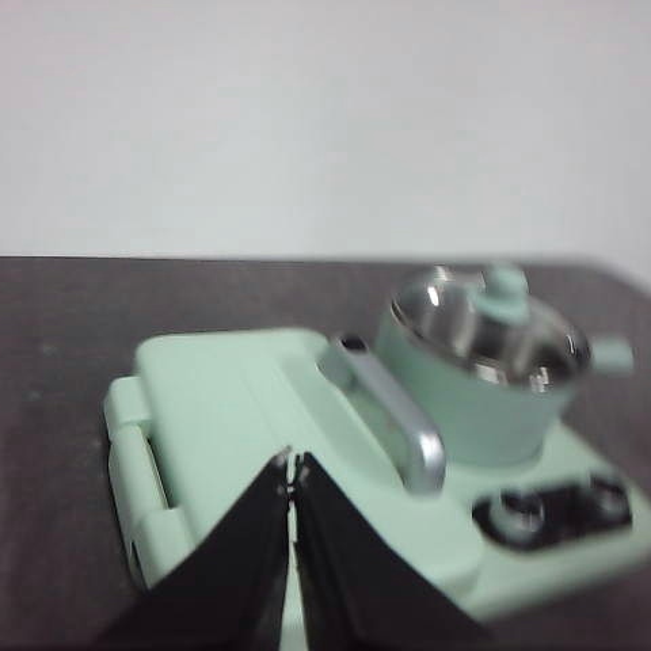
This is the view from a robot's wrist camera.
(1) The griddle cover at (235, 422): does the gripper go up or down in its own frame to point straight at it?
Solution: down
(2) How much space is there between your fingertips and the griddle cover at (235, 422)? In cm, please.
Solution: 28.9 cm
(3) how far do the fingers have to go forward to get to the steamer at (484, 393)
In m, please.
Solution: 0.279 m
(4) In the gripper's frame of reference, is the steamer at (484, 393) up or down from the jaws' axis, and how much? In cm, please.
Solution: 12.3 cm down
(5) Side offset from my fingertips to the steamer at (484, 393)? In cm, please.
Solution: 13.2 cm right
